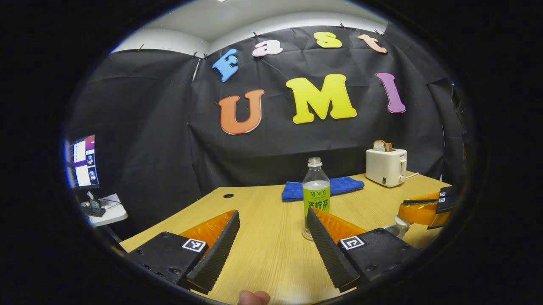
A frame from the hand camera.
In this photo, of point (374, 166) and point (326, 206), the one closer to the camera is point (326, 206).
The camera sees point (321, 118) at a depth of 0.63 m.
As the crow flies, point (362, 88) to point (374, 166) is 0.50 m.
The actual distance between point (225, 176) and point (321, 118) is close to 0.67 m.
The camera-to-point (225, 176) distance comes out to 0.80 m.
